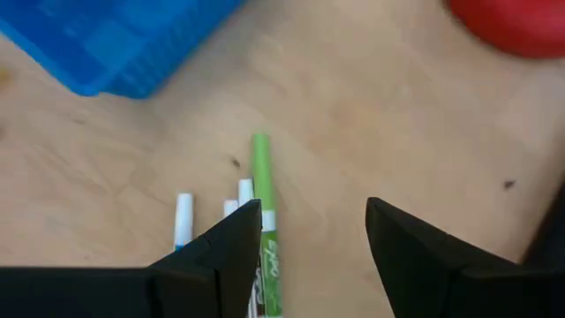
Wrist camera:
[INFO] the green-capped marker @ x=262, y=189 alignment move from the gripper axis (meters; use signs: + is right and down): (-0.024, 0.024)
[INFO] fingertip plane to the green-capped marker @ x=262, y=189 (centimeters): 6.5
